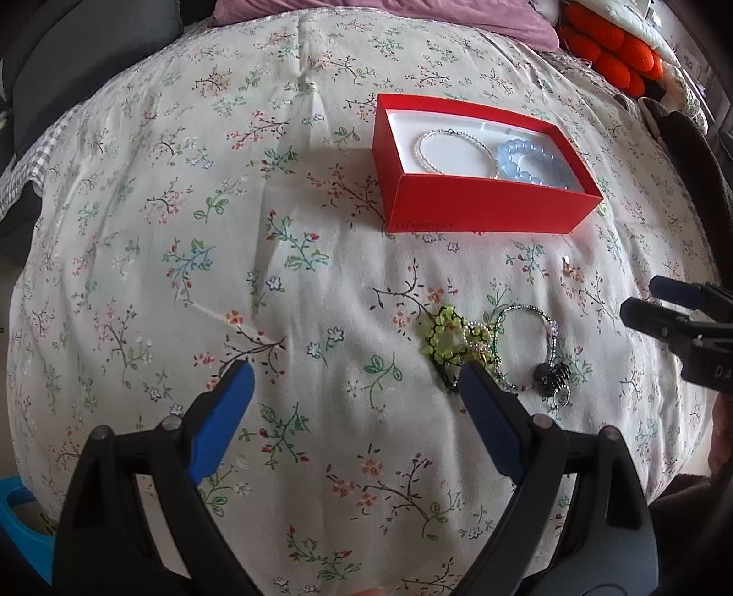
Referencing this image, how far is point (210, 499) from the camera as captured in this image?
0.113 meters

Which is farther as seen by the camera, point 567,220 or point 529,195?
point 567,220

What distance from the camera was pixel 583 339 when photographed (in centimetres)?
16.2

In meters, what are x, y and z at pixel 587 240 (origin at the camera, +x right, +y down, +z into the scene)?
(0.219, -0.045, 0.194)

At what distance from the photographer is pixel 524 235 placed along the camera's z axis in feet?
0.636

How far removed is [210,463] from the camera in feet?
0.212

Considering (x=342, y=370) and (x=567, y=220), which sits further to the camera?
(x=567, y=220)

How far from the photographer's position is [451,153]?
179mm

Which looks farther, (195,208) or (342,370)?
(195,208)

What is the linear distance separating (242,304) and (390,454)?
12.3 centimetres

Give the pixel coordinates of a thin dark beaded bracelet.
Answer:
(532, 349)

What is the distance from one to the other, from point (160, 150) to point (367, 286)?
0.258 meters

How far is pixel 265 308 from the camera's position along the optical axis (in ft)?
0.531

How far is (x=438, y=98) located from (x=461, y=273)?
0.450 ft

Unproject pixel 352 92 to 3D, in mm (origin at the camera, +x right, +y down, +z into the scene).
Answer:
(-2, -205, 244)

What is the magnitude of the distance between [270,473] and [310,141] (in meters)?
0.245

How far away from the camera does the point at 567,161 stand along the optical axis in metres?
0.182

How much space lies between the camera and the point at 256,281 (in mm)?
167
